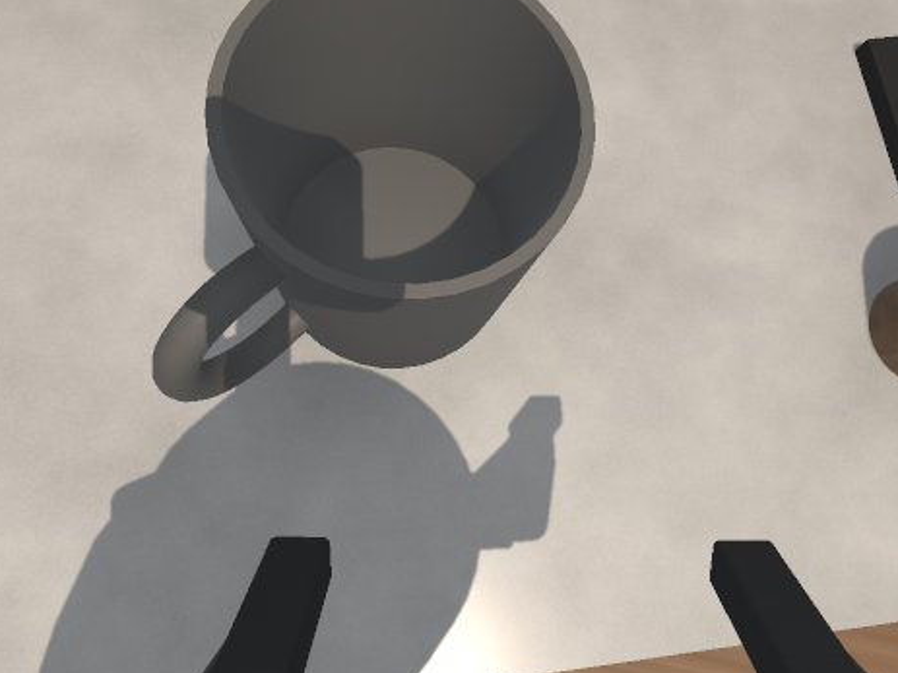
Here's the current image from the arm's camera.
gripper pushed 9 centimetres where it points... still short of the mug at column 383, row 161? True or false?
true
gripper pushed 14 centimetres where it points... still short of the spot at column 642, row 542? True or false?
false
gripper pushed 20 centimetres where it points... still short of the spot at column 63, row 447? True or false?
false
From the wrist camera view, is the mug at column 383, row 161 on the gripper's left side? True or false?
true
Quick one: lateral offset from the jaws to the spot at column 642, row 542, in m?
right 0.047
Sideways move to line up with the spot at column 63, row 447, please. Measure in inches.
left 5.1
